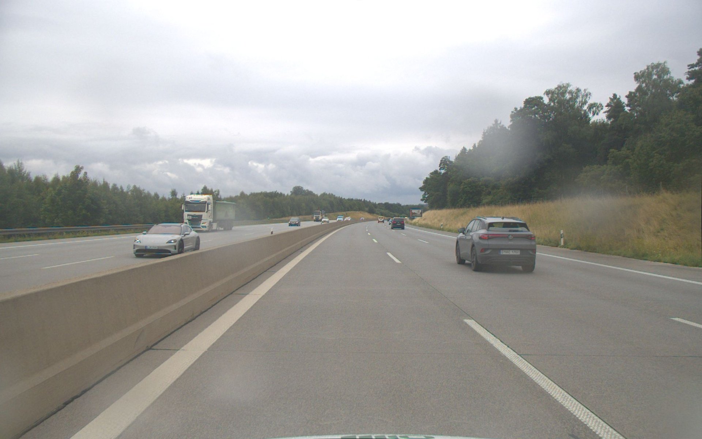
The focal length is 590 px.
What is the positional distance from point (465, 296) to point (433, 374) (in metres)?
6.11

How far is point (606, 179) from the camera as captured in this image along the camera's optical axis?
67.0 meters

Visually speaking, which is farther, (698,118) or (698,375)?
(698,118)

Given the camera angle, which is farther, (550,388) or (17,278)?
(17,278)

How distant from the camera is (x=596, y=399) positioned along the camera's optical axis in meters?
5.08

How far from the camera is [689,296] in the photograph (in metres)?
12.3

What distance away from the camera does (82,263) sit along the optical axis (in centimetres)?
2223

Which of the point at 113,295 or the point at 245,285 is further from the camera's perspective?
the point at 245,285

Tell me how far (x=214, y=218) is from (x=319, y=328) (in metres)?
58.3

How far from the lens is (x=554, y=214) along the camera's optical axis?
54771 millimetres

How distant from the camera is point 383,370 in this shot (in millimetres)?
5983

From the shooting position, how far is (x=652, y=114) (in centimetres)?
7937

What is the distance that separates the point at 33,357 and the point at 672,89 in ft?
276

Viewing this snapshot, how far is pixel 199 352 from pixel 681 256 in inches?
886

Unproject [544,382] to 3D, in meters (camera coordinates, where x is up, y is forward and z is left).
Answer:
(-1.49, 5.58, -1.78)

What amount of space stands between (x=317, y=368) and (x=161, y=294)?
2682 millimetres

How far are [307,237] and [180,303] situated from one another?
2620 cm

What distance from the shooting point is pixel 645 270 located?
61.3 ft

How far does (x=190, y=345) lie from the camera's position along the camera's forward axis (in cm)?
696

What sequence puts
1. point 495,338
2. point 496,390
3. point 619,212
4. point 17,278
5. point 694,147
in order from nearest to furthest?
1. point 496,390
2. point 495,338
3. point 17,278
4. point 619,212
5. point 694,147

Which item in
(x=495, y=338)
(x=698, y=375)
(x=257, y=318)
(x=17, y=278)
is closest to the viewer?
(x=698, y=375)

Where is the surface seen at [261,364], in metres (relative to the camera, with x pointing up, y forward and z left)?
(-1.48, 6.19, 1.00)

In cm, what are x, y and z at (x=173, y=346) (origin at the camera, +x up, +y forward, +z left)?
(-146, 693, 214)
